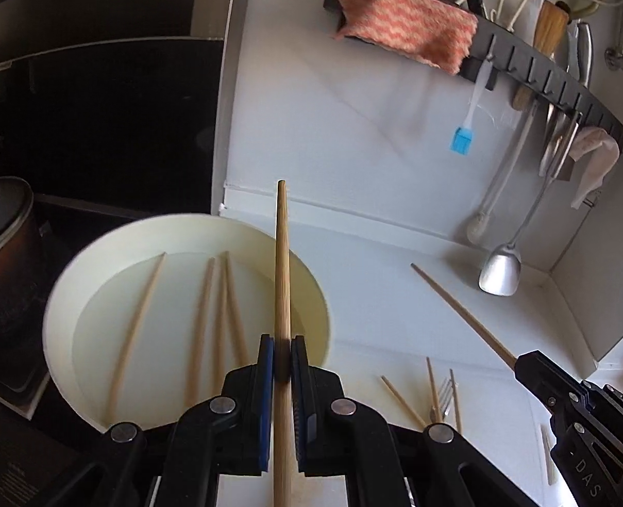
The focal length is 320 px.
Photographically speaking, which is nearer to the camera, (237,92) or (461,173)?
(237,92)

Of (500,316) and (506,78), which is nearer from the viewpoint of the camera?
(506,78)

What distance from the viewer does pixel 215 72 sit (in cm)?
33.9

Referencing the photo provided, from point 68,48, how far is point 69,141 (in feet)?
0.538

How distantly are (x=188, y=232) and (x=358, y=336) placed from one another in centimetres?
25.3

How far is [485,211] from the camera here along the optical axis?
1.706 feet

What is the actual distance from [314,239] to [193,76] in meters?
0.316

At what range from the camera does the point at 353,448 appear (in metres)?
0.064

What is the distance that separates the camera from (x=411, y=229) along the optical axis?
0.555m

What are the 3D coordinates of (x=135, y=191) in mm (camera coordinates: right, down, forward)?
(-281, -104, 447)

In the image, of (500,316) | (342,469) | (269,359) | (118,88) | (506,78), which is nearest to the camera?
(342,469)

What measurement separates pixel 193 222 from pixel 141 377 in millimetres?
202

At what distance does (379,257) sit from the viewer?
53.1cm

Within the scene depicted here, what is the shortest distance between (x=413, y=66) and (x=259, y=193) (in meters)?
0.329

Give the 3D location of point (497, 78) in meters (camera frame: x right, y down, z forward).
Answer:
(0.273, -0.252, 0.347)

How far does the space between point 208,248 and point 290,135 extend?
0.219 metres

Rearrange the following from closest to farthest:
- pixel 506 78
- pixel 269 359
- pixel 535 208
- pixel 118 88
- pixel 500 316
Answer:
pixel 269 359
pixel 118 88
pixel 506 78
pixel 535 208
pixel 500 316

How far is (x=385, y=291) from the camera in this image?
0.466 metres

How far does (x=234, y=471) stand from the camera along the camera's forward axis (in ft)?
0.203

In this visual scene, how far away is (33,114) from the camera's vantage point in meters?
0.349

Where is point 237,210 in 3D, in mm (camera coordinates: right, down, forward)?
(-129, -76, 542)

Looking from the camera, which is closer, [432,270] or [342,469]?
[342,469]

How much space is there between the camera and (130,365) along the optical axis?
260 millimetres
